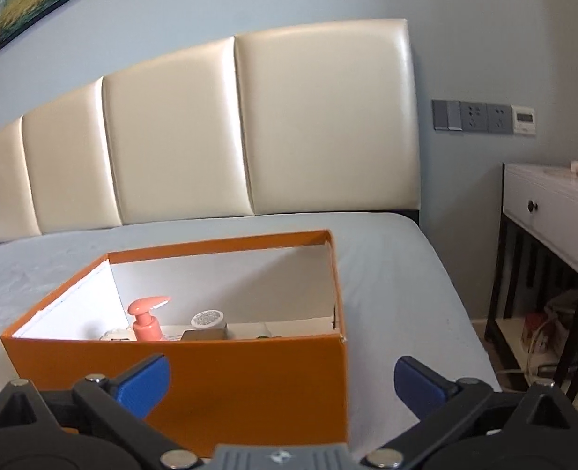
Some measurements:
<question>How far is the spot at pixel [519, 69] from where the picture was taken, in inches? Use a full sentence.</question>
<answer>From where the picture was taken, the spot at pixel [519, 69] is about 31.6 in away.</answer>
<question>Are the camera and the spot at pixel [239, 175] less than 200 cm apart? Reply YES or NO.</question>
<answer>YES</answer>
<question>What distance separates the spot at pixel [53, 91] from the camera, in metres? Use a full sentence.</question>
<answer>In camera coordinates, the spot at pixel [53, 91] has a depth of 1.091 m.</answer>
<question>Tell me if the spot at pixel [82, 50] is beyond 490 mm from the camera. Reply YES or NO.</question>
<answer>YES</answer>
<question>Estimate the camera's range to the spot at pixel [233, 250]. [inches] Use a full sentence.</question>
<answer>The spot at pixel [233, 250] has a depth from the camera of 16.3 in.</answer>
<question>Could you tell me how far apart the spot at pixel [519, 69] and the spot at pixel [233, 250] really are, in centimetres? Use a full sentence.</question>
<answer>The distance of the spot at pixel [519, 69] from the spot at pixel [233, 250] is about 100.4 cm.</answer>
